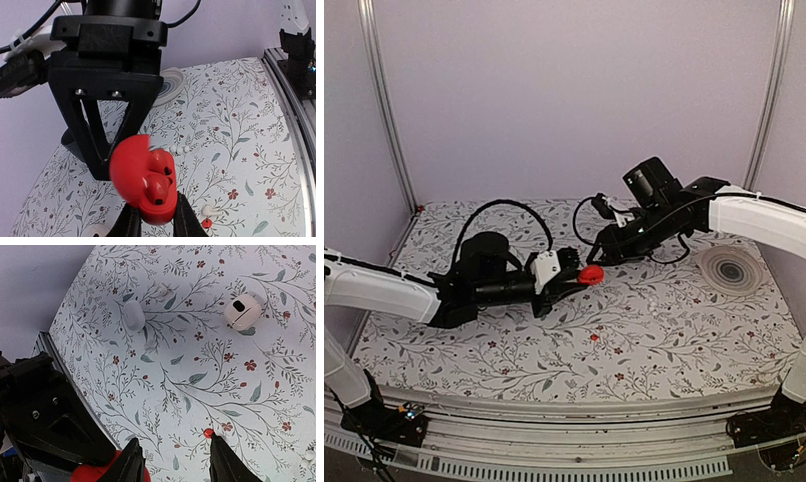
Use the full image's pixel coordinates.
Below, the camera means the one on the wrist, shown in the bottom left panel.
Depth-wise, along the approach, the white rounded pod at (243, 312) lies in front of the fingers by 178 mm.
The planar move that aligns the end effector with the white rounded pod at (243, 312) is 97 mm to the right and 34 mm up.
